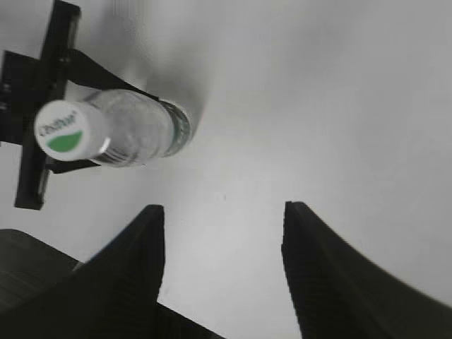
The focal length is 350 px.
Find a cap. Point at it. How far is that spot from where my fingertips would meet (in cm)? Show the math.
Where the fingertips would meet: at (224, 229), depth ~ 12.1 cm
Cap: at (71, 130), depth ~ 17.9 cm
Ahead = object depth - fingertip depth = 17.9 - 12.1 = 5.8 cm
Right of the fingertips ~ -7.9 cm
Down from the fingertips ~ -3.9 cm
Distance = sqrt(ahead**2 + right**2 + down**2) = sqrt(5.8**2 + (-7.9)**2 + (-3.9)**2) = 10.5 cm
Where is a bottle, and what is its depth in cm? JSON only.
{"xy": [116, 128], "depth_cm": 20.4}
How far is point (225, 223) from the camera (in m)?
0.353
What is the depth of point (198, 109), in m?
0.345
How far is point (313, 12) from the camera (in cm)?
31.9
